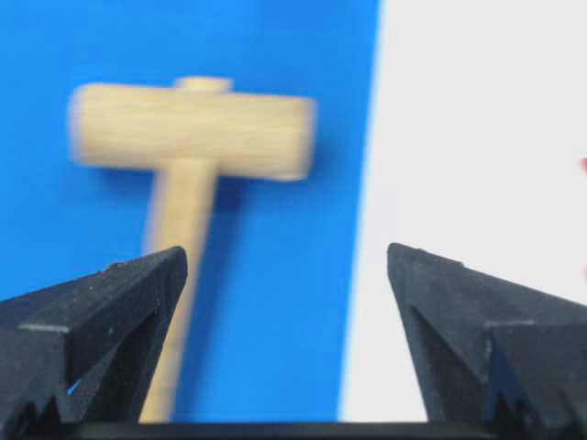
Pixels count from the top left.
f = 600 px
* **depth reading for the spot at (232,399):** 26.6 centimeters.
* **real distance the hammer at (193,127) to the spot at (366,318):** 12.5 centimeters.
* **Distance (the spot at (523,96), the spot at (473,99)):** 2.8 centimeters.
